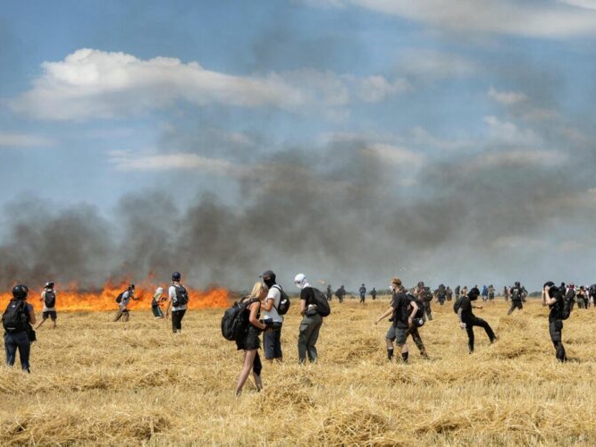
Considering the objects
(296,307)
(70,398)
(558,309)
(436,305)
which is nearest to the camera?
(70,398)

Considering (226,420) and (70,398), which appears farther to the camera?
(70,398)

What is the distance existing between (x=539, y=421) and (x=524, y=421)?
244 millimetres

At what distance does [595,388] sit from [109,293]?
48371 millimetres

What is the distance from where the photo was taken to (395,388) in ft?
41.1

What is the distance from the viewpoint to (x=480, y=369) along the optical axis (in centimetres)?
1421

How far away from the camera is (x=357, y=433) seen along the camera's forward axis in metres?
8.59

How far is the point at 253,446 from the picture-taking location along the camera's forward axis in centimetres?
854

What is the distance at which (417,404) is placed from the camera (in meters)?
10.1

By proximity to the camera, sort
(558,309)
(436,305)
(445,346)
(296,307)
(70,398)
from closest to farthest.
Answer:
(70,398) → (558,309) → (445,346) → (296,307) → (436,305)

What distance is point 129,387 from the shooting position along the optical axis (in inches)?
524

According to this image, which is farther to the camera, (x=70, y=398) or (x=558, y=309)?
(x=558, y=309)

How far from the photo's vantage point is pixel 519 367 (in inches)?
570

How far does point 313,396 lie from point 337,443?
91.7 inches

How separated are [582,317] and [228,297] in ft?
115

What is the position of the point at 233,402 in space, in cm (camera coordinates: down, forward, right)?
(267, 1117, -96)

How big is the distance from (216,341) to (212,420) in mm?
11566

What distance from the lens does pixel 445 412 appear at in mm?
9565

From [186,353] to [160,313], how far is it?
16283 mm

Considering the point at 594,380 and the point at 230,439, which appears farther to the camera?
the point at 594,380

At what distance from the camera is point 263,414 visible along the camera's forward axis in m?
9.88

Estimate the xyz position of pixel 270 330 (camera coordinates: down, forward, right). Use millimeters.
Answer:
(2030, 14205, -525)

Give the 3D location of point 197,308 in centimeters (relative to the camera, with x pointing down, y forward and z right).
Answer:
(570, 4999, -673)
